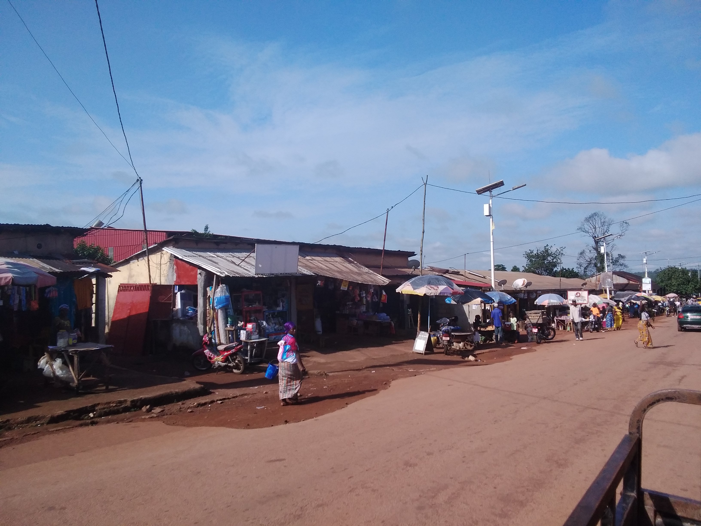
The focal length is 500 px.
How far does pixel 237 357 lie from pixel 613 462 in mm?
11900

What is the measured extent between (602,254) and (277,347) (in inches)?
2100

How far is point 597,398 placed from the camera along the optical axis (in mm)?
9719

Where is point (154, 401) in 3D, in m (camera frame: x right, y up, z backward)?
(-3.89, -2.75, -9.91)

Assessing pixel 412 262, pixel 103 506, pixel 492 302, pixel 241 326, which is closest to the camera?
pixel 103 506

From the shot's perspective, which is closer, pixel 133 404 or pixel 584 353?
pixel 133 404

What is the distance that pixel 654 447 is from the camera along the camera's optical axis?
6551 millimetres

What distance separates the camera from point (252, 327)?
1470cm

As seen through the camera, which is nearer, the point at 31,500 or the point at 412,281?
the point at 31,500

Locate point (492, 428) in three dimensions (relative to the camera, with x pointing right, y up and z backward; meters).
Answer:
(2.15, -2.49, -7.53)

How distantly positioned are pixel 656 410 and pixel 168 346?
1343 centimetres

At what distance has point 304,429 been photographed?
7.82 meters

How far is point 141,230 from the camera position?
3288cm

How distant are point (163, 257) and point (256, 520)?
13852mm

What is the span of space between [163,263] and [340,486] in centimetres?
1348

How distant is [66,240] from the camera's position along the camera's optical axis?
15703 mm

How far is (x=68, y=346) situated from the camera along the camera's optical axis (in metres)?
10.1

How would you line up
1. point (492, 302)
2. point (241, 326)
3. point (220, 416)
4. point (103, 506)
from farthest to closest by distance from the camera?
point (492, 302), point (241, 326), point (220, 416), point (103, 506)

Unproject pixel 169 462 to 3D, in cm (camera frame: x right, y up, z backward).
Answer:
(-227, -250, -625)

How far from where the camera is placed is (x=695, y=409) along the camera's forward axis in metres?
8.67

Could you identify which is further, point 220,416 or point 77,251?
point 77,251

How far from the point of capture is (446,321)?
20.8 meters

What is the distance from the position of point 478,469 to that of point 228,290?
11.0m
